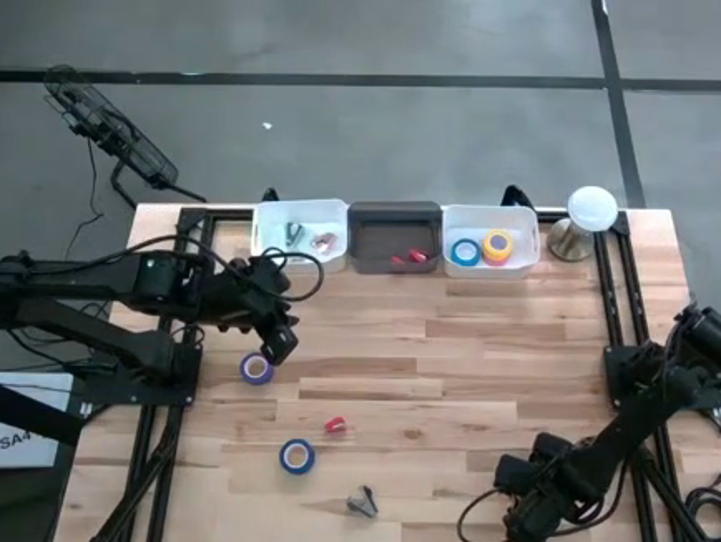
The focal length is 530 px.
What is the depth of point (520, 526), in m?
0.75
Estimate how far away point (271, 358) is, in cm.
74.7
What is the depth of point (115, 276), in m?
0.64
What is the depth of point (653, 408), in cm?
65.7
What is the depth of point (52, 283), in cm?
64.1
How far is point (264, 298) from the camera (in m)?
0.67
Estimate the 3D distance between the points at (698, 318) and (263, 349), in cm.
58.3
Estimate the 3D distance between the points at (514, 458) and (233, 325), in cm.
49.5
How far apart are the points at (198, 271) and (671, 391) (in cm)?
60.1
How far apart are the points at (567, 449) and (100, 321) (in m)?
0.73
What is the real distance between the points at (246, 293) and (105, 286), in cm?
16.8
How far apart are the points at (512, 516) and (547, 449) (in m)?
0.18
